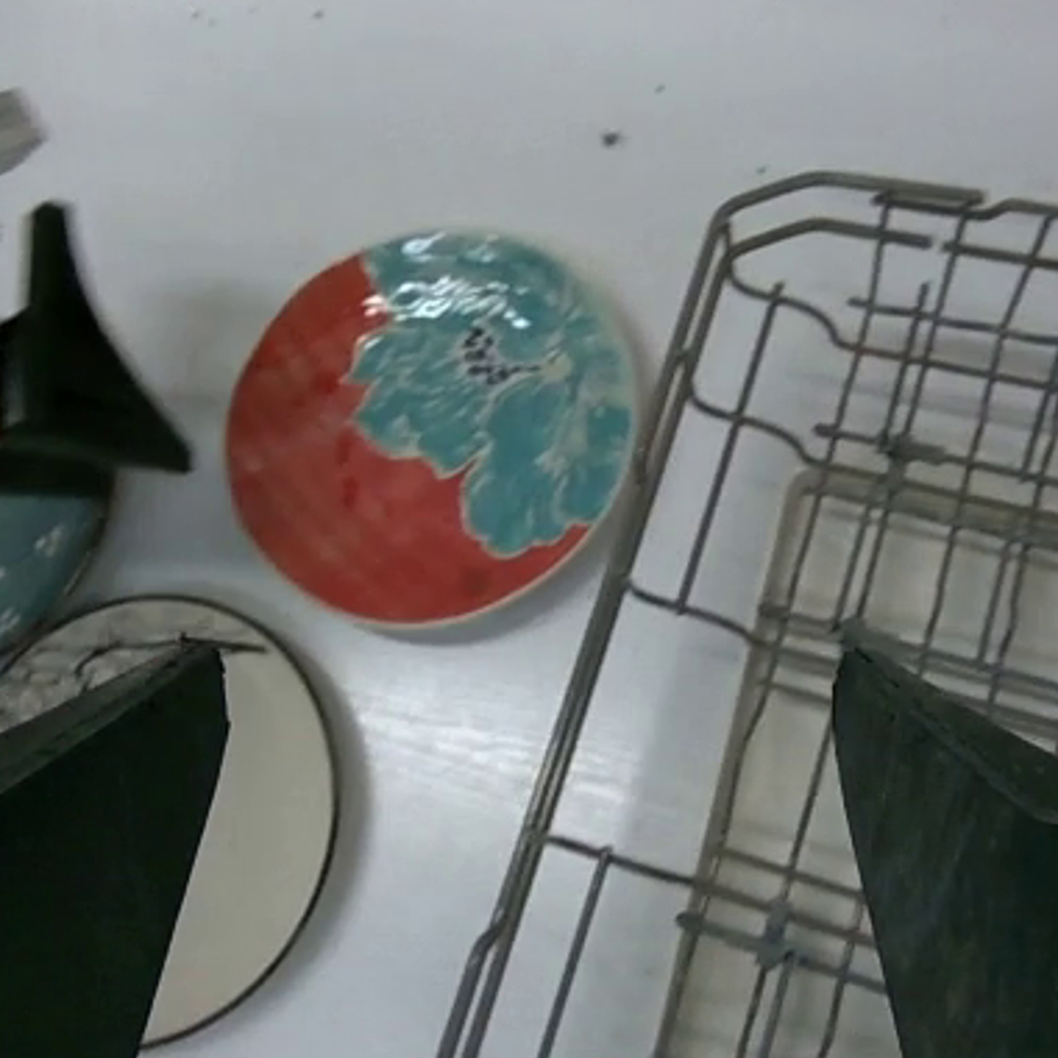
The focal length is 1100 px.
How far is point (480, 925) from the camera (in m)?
0.498
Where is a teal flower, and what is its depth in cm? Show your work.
Position in the image: (496, 371)
Opposite edges: (415, 459), (577, 283)
Span in pixels = sqrt((577 - 415)^2 + (459 - 283)^2) = 239 px
True span: about 12.2 cm
Distance from the camera = focal length * true span / span in pixels = 1100 * 12.2 / 239 = 56.2 cm
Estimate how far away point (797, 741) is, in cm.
44.8
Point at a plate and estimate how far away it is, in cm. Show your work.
Position in the image: (435, 407)
Opposite edges: (284, 574), (578, 280)
Span in pixels = sqrt((578 - 284)^2 + (574 - 280)^2) = 416 px
True span: about 20.9 cm
Distance from the camera = focal length * true span / span in pixels = 1100 * 20.9 / 416 = 55.3 cm
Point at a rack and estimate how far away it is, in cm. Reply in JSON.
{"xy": [1053, 455], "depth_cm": 46.4}
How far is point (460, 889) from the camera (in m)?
0.504
